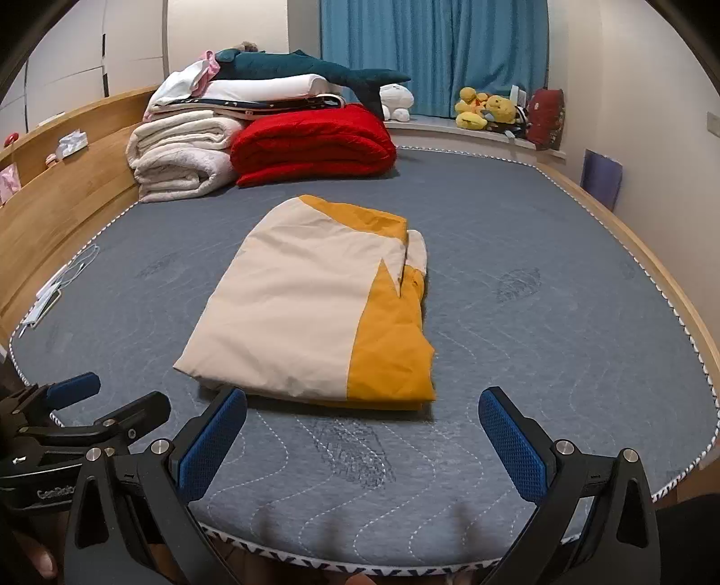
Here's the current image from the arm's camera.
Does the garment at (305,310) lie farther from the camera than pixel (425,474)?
Yes.
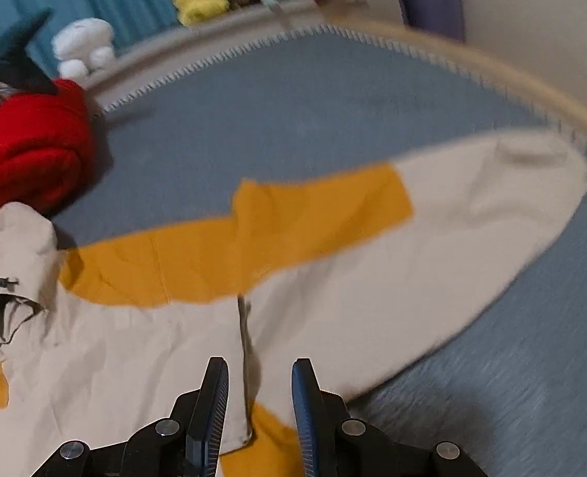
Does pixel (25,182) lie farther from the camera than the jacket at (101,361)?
Yes.
